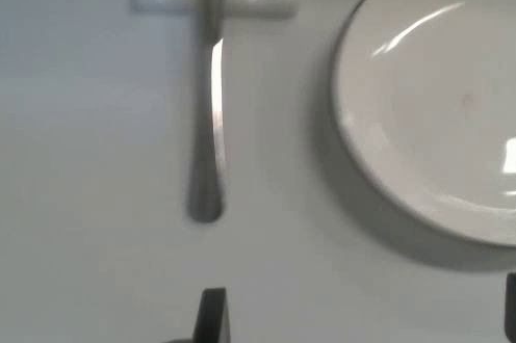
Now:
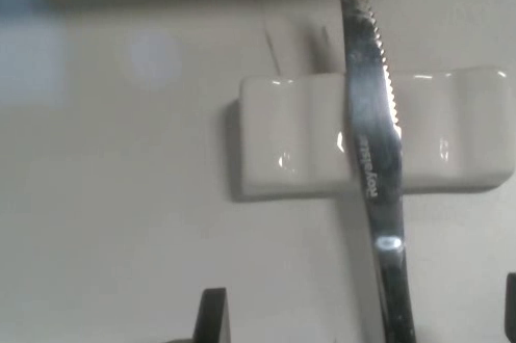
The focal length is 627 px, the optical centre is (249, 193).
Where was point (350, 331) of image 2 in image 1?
[188, 90]
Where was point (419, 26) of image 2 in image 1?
out of view
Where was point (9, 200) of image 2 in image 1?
[4, 0]
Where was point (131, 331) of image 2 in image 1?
[62, 79]
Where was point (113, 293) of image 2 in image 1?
[55, 58]
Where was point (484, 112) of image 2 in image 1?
out of view
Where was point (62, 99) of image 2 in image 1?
out of view
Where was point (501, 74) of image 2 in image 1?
out of view
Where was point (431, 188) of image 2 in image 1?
[252, 12]
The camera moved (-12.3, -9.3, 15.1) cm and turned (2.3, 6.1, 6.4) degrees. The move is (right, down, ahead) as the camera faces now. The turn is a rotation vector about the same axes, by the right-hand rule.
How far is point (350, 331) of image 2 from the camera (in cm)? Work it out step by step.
Same point in image 1: (188, 90)
Lens distortion: small
Corrected for the turn = (188, 90) rotated by (-2.3, -6.1, -6.4) degrees = (110, 125)
Disparity in x = 110 − 350 = -240 px
Pixels from centre = 110 − 249 = -139 px
Depth = (focal length × move right − pixels from centre × move ahead) / disparity = (627 × (-12.3) − (-139) × 15.1) / (-240) = (-7712.1 − (-2098.9)) / (-240) = -5613.2 / (-240) = 23.4 cm
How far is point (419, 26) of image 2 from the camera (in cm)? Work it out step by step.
Same point in image 1: out of view, so can't triangulate
Depth by eye ≈ 26.9 cm
